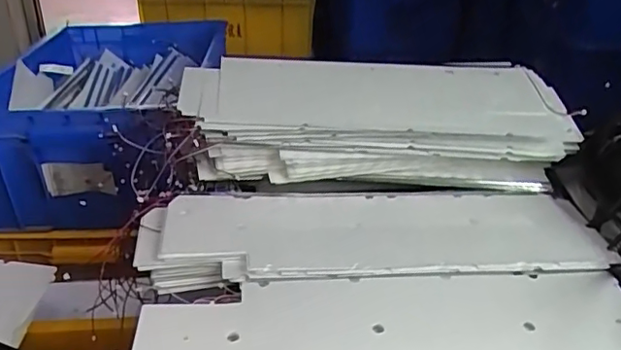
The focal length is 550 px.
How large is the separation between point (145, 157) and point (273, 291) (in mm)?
268

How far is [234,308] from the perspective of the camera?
467 mm

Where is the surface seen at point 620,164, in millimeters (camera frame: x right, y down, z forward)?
(359, -12, 637)

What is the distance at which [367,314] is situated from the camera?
45.5cm

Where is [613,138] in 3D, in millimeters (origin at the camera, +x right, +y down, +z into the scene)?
(370, -44, 671)

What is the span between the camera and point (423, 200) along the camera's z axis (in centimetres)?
62.0

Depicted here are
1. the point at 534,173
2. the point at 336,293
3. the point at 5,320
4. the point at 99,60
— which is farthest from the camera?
the point at 99,60

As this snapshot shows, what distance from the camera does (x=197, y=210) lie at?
0.588 meters

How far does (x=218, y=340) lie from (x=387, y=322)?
0.138 meters

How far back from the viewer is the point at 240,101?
71.6 cm

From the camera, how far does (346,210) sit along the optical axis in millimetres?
611

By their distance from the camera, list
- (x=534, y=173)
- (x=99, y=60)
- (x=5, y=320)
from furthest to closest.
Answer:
(x=99, y=60) → (x=534, y=173) → (x=5, y=320)

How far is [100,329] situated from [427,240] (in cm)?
39.8

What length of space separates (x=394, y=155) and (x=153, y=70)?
68.5 cm

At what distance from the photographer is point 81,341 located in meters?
0.652

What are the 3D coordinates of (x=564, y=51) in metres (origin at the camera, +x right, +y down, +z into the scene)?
(0.588, -0.287, 1.275)

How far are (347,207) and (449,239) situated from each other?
0.127m

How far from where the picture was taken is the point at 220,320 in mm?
452

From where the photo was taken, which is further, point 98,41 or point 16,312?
point 98,41

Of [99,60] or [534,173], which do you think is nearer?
[534,173]

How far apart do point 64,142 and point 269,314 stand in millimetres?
476

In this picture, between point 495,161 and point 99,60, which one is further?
point 99,60

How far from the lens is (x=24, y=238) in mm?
842
